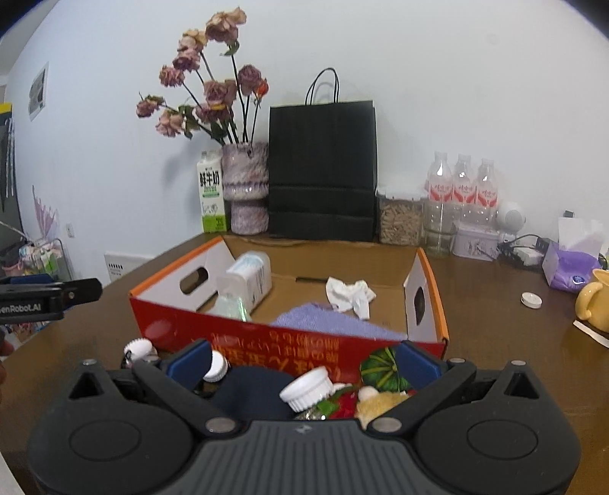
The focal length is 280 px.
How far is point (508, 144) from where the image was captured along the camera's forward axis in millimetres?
527

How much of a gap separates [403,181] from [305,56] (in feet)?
1.43

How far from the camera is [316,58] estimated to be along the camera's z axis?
1.943 ft

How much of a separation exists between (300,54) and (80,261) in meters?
1.58

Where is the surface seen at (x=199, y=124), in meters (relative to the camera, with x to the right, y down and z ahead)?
(-0.274, -0.389, 0.624)

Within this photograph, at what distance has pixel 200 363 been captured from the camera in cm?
11.3

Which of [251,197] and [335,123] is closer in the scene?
[335,123]

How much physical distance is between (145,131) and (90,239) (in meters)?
0.72

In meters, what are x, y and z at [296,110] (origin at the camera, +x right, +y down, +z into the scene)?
(-0.020, -0.382, 0.580)

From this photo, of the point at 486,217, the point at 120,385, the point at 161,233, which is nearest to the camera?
the point at 120,385

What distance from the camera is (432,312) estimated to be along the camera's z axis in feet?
0.84

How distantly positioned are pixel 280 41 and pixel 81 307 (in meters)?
0.81

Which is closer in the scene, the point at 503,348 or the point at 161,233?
the point at 503,348

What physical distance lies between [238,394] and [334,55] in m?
0.77

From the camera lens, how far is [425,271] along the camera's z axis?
33.0 cm

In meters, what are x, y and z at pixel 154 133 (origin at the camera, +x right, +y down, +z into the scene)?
(-0.543, -0.510, 0.825)

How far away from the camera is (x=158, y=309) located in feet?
0.88

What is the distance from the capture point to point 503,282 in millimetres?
442

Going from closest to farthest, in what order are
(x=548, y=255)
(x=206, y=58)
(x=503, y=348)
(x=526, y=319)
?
(x=503, y=348)
(x=526, y=319)
(x=548, y=255)
(x=206, y=58)

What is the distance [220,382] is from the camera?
25.5 cm

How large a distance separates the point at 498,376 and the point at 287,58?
0.83m

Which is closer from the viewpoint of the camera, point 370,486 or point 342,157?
point 370,486

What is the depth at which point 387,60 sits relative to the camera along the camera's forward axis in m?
0.54
